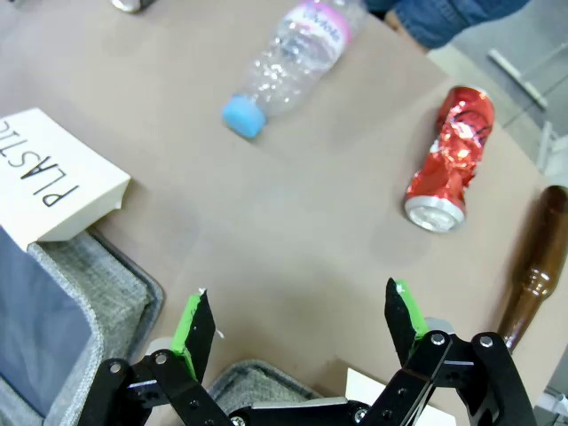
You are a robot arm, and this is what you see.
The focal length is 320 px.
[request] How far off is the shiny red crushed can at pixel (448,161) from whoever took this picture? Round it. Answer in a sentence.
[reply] The distance from the camera to the shiny red crushed can at pixel (448,161) is 23 cm.
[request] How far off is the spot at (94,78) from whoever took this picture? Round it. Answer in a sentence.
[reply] Seen from the camera, the spot at (94,78) lies at a depth of 25 cm.
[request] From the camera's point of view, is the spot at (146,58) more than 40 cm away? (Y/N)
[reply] N.
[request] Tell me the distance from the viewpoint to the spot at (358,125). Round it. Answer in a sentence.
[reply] The range from the camera to the spot at (358,125) is 27 cm.
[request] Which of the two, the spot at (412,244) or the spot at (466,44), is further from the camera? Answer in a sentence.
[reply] Between the spot at (412,244) and the spot at (466,44), the object deeper in the scene is the spot at (466,44).
